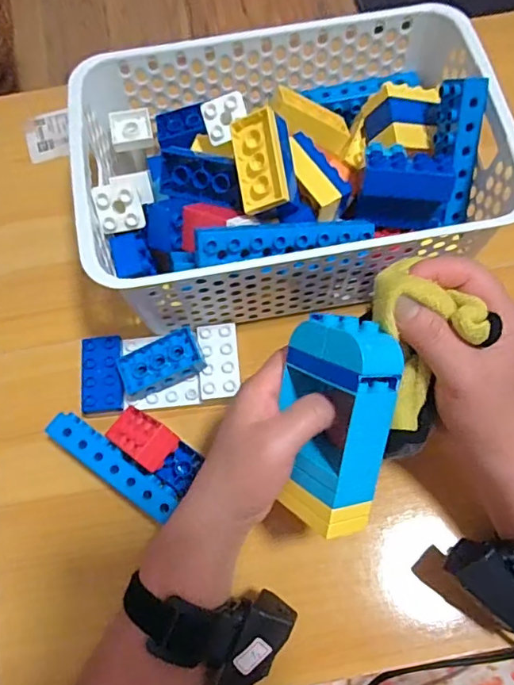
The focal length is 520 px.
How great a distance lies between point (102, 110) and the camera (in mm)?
441

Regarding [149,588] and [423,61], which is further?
[423,61]

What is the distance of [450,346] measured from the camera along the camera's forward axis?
291 millimetres

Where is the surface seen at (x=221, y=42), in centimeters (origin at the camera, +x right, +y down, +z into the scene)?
(-2.7, -23.1, 44.0)

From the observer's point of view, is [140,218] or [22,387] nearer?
[140,218]

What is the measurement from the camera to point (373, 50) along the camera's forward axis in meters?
0.461

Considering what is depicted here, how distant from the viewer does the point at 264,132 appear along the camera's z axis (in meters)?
0.382

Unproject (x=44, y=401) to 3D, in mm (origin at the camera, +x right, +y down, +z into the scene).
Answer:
(-176, 51, 432)

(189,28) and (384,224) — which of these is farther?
(189,28)

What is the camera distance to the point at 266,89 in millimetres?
469

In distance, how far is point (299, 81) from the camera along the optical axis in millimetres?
470

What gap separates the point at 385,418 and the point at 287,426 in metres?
0.055

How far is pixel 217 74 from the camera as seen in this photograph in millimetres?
454

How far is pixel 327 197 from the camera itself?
0.396 meters

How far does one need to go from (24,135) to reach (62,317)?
8.67 inches

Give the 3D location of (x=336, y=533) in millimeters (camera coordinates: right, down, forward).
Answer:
(45, 108, 284)

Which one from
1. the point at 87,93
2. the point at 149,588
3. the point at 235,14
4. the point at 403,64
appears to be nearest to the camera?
the point at 149,588

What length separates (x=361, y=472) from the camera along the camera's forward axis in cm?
28.3

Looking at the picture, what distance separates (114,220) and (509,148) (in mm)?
279

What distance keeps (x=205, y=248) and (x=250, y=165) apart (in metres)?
0.075

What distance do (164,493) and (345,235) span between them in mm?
225

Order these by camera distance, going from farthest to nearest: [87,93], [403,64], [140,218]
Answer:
[403,64], [87,93], [140,218]

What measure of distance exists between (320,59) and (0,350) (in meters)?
0.361
